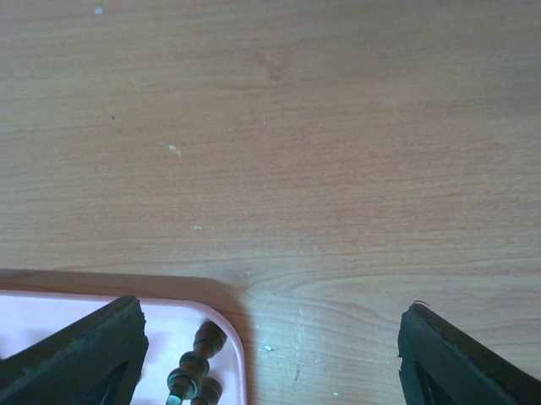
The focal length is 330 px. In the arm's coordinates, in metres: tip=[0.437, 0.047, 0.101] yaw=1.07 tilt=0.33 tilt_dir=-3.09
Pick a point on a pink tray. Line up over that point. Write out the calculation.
Pink tray: at (30, 315)
Spot straight below the gripper: (304, 237)
Error right in the image ≈ -0.185 m
Error up in the image ≈ -0.066 m
Image right, in the arm's axes = (cos(yaw), sin(yaw)) = (cos(1.07), sin(1.07)) = (0.480, 0.877)
Image up, in the arm's axes = (-sin(yaw), cos(yaw)) = (-0.877, 0.480)
Move = error right × image right + error up × image up = -0.185 × (0.480, 0.877) + (-0.066) × (-0.877, 0.480) = (-0.031, -0.194) m
Goal = tip + move = (0.437, 0.047) + (-0.031, -0.194) = (0.406, -0.147) m
Distance to move = √((-0.031)² + (-0.194)²) = 0.196 m
Lined up before the move (within 0.02 m)? 0.196 ≥ 0.02, so no
